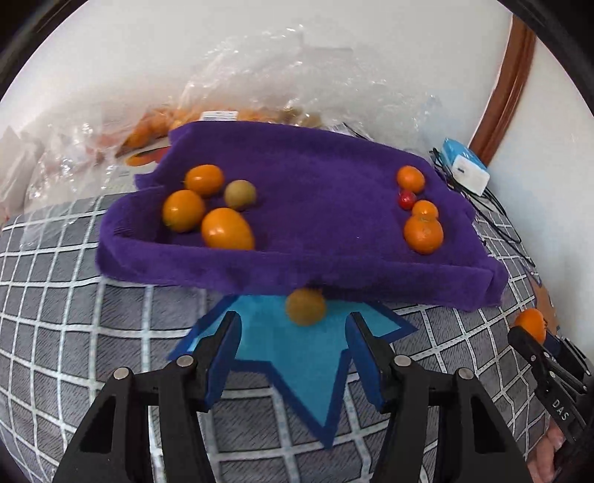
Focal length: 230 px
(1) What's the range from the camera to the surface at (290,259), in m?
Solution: 0.132 m.
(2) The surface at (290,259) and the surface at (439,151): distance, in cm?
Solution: 55.7 cm.
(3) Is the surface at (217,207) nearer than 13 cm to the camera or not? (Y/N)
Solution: N.
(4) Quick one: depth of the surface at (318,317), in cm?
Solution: 13.7 cm.
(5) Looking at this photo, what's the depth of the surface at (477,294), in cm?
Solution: 15.8 cm.
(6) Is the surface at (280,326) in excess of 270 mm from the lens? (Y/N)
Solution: N.
